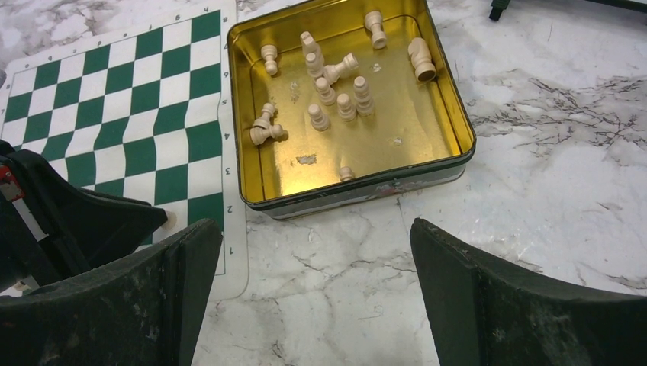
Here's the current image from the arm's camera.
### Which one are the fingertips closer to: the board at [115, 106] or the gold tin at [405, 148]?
The gold tin.

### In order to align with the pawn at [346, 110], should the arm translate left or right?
Right.

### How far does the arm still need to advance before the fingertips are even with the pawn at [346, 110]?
15.1 cm.

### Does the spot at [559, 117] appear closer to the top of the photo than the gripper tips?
Yes.

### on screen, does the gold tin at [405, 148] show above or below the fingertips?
Above.

